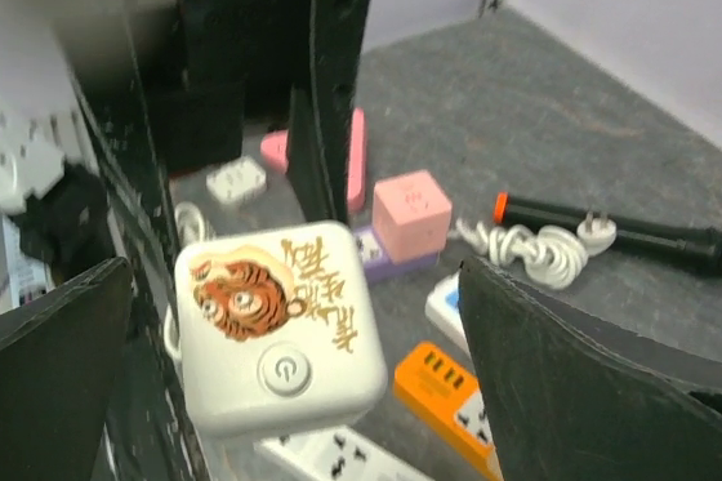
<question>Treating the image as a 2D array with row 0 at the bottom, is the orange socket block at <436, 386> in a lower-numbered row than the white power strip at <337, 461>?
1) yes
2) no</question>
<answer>2</answer>
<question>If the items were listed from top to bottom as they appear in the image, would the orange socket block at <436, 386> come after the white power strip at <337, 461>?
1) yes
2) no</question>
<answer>2</answer>
